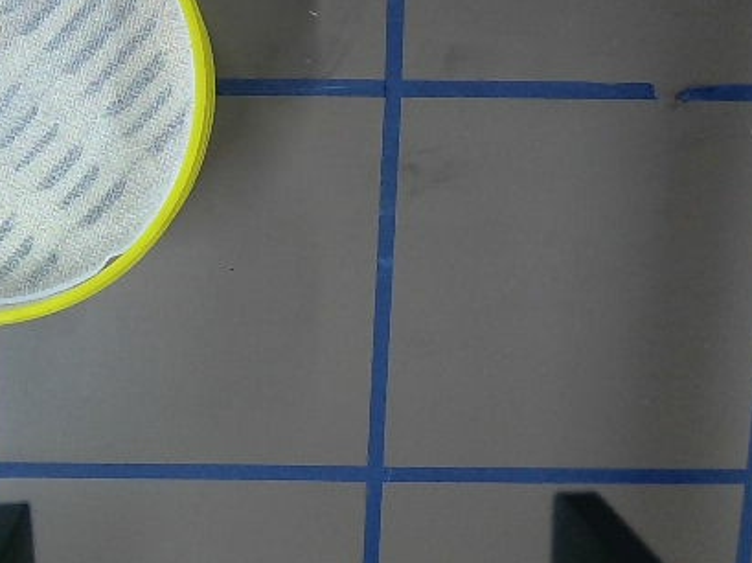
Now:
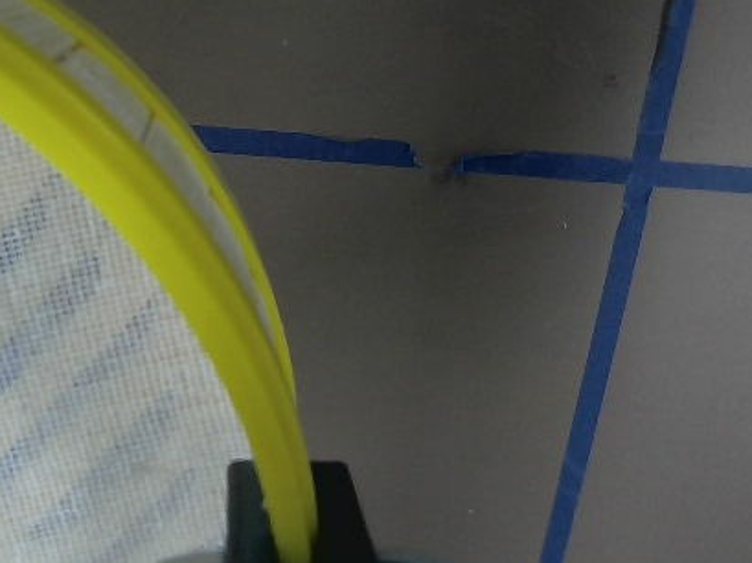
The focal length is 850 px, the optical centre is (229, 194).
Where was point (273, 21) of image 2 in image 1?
[563, 11]
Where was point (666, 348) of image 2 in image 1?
out of view
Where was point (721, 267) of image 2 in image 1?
out of view
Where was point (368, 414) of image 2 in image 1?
[632, 277]
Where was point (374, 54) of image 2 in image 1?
[626, 28]
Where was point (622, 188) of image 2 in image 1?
out of view
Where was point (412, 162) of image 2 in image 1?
[653, 96]
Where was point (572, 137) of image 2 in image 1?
[750, 73]
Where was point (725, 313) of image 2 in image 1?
out of view
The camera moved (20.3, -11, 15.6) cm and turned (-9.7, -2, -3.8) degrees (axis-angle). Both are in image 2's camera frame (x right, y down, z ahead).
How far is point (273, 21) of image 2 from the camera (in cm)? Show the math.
Match in image 1: (563, 11)
Lens distortion: small
Without the rotation = (563, 11) rotated by (9.7, 2, 3.8) degrees = (633, -125)
Shift in x = 633 - 273 = 360 px
Pixels from centre = 633 - 229 = 404 px
Depth = (focal length · move right - pixels from centre · move ahead) / shift = (850 · 20.3 - 404 · 15.6) / 360 = (17255 - 6302.4) / 360 = 10952.6 / 360 = 30.4 cm
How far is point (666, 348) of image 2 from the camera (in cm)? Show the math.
Match in image 1: out of view, so can't triangulate
Depth by eye ≈ 33.4 cm
